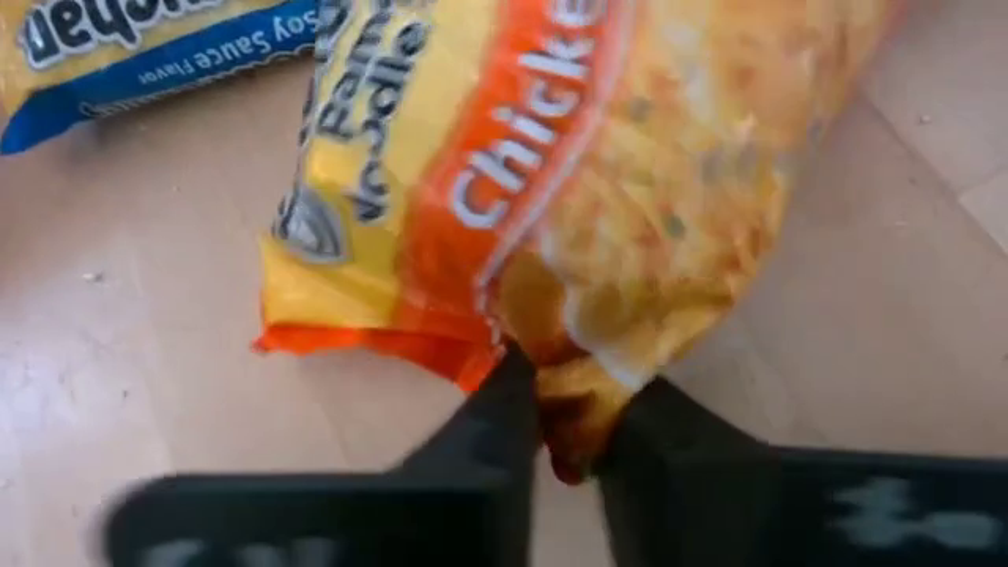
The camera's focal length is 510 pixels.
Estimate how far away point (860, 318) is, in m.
0.10
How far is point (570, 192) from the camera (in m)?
0.08
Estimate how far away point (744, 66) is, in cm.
8.2
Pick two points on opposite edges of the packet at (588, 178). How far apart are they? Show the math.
Physical size ≈ 9.5 cm
Endpoints: (320, 65), (764, 253)
Size in the image = √((764 - 320)² + (253 - 65)²) = 482 px
